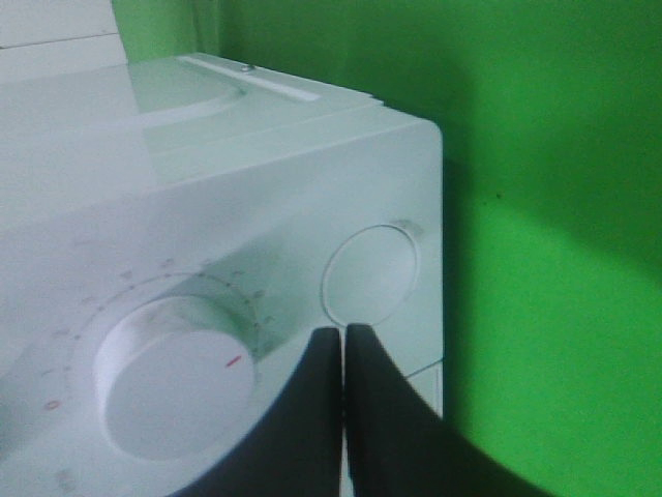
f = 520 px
[INFO] distance camera to point x=155, y=38 (centimeters): 54.7
[INFO] point x=73, y=99 or the round button @ x=370, y=275 farther away: point x=73, y=99
[INFO] depth diff point x=392, y=270 - point x=622, y=157 (centimeters): 3.6
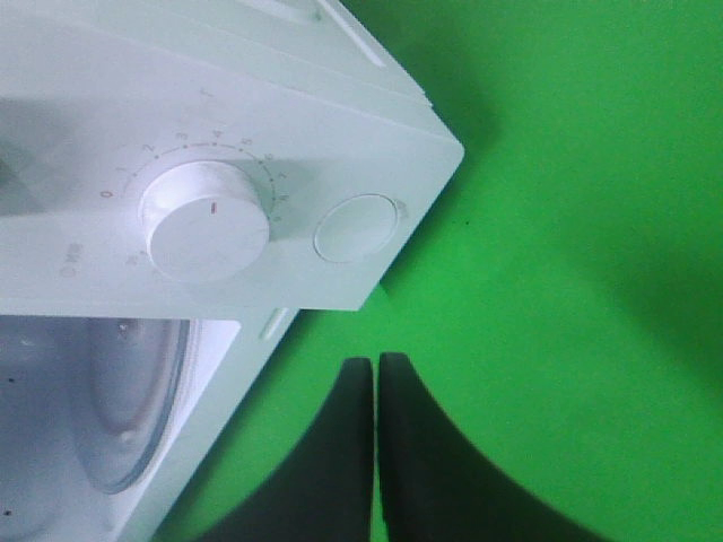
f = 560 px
[INFO] distance camera to point x=598, y=428 (centimeters): 17.7
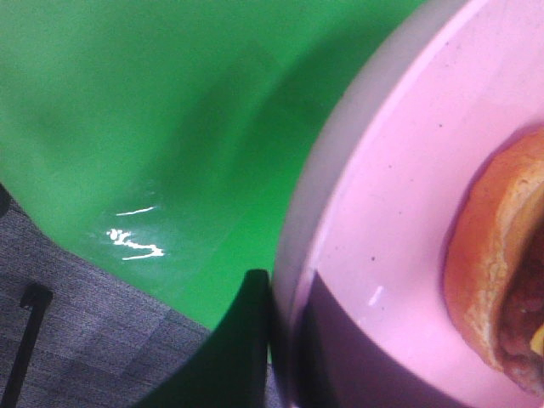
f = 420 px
[INFO] distance camera to the burger @ x=496, y=254 (centimeters): 14.1
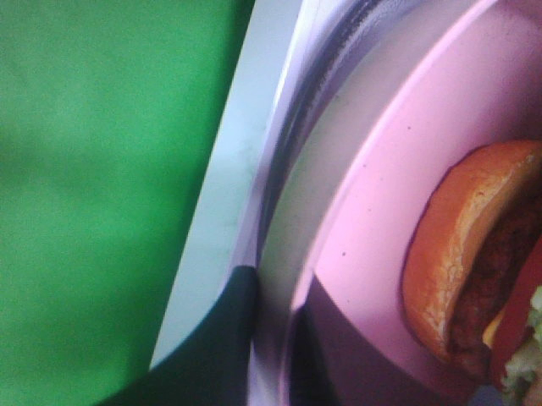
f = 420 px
[INFO] distance camera to point x=278, y=283 (centimeters): 9.7
